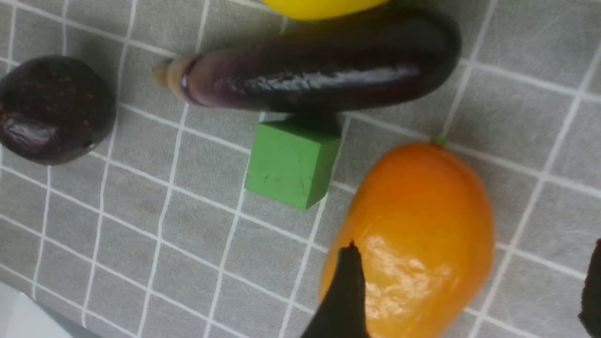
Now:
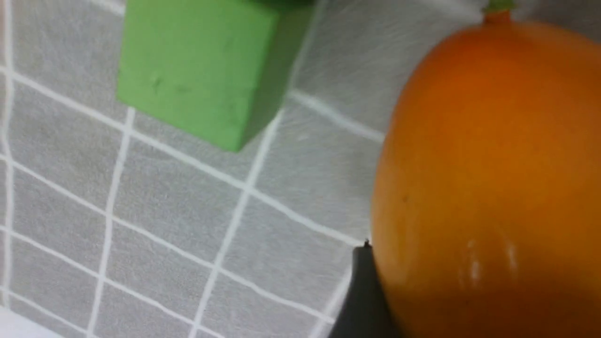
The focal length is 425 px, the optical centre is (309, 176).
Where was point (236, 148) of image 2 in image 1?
[305, 208]
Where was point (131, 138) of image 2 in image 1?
[239, 217]
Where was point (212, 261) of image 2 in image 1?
[288, 297]
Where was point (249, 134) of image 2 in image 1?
[311, 201]
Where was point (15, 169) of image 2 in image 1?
[162, 244]
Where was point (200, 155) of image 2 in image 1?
[280, 224]
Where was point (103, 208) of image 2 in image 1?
[218, 265]
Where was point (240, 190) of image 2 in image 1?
[305, 245]
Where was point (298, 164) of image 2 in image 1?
[338, 224]
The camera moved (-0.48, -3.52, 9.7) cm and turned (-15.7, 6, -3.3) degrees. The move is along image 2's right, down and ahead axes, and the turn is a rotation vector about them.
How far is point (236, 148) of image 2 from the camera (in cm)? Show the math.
Match in image 1: (305, 208)
Lens distortion: small
Corrected for the turn = (305, 208) rotated by (15.7, -6, 3.3) degrees = (261, 89)
Shift in y = 89 - 148 = -59 px
Pixels from centre = 89 - 176 = -87 px
Depth = (focal length * move down - pixels from centre * move ahead) / shift = (425 * (-3.52) - (-87) * 9.7) / (-59) = (-1496 - (-843.9)) / (-59) = -652.1 / (-59) = 11.1 cm
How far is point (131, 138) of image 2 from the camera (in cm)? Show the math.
Match in image 1: (239, 217)
Lens distortion: small
Corrected for the turn = (239, 217) rotated by (15.7, -6, 3.3) degrees = (192, 94)
Shift in x = 192 - 131 = 61 px
Pixels from centre = 192 - 309 = -117 px
Depth = (focal length * move right - pixels from centre * move ahead) / shift = (425 * (-0.48) - (-117) * 9.7) / 61 = (-204 - (-1134.9)) / 61 = 930.9 / 61 = 15.3 cm
